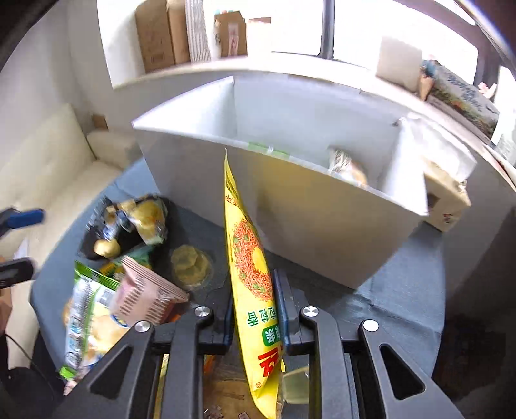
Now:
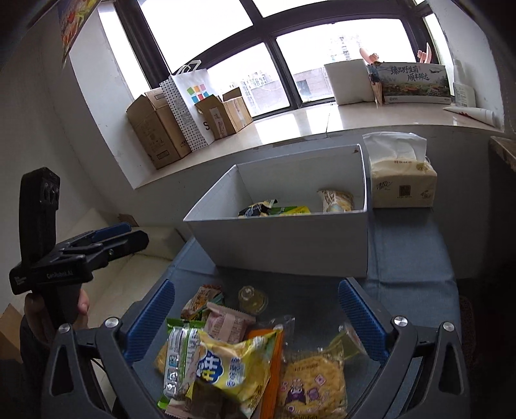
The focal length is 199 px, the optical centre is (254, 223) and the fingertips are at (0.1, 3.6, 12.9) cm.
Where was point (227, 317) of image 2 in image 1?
[146, 293]
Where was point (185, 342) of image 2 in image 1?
[90, 305]
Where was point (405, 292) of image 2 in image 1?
[393, 328]
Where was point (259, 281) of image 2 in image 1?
[213, 240]
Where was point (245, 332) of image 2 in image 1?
[169, 315]
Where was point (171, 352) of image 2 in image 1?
[74, 313]
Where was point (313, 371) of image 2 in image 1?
[238, 404]
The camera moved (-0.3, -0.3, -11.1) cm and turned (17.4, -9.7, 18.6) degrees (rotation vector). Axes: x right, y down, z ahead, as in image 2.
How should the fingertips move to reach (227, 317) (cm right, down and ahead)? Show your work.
Same point in image 1: (146, 293)
Lens distortion: significant, but it mostly cancels in the depth
With the camera's turn undone = (146, 293) rotated by (-17.4, 9.7, -18.6) degrees = (211, 394)
Shift in y = 394 - 317 = 77 px
Pixels from centre = 394 - 223 = 171 px
Depth = (focal length × move down - pixels from centre × move ahead) / shift = (199 × (-0.3) - 171 × (-11.1)) / 77 = (-59.7 - (-1898.1)) / 77 = 1838.4 / 77 = 23.9 cm
Right of the camera ≈ -3.5 cm
Down from the camera ≈ 12.5 cm
From the fingertips = (right, down, depth) - fingertips = (-3.5, 12.5, 23.9) - (0.1, 3.6, 12.9) = (-3.6, 8.9, 11.0) cm
Is that point where the fingertips would close? no
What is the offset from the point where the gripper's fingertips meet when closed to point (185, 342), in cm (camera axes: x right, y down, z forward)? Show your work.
Same point in image 1: (90, 305)
Lens distortion: too large to triangulate
Depth by eye ≈ 22.8 cm
Right of the camera ≈ -9.5 cm
Down from the camera ≈ 16.6 cm
From the fingertips = (right, down, depth) - fingertips = (-9.5, 16.6, 22.8) - (0.1, 3.6, 12.9) = (-9.6, 13.0, 9.9) cm
Is that point where the fingertips would close? no
